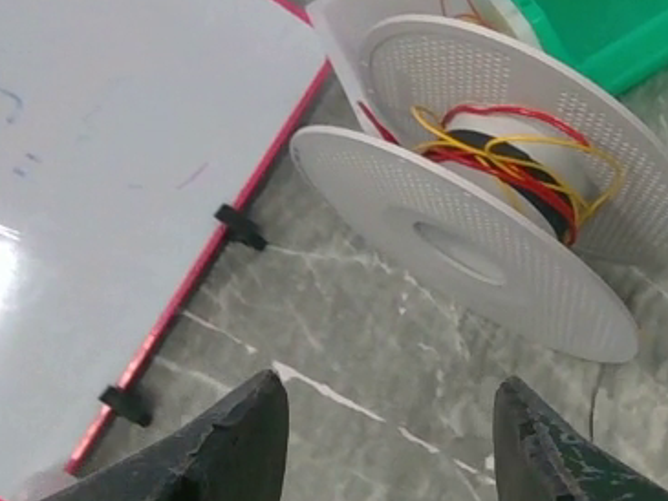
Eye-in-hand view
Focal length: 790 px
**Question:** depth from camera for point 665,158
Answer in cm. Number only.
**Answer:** 31.9

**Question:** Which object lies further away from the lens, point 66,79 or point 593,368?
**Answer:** point 66,79

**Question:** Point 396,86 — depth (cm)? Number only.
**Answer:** 42.4

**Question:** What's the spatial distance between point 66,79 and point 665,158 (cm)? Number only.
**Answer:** 43.3

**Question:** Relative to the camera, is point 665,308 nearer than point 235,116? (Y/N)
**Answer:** Y.

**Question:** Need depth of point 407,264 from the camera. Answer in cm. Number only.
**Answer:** 47.3

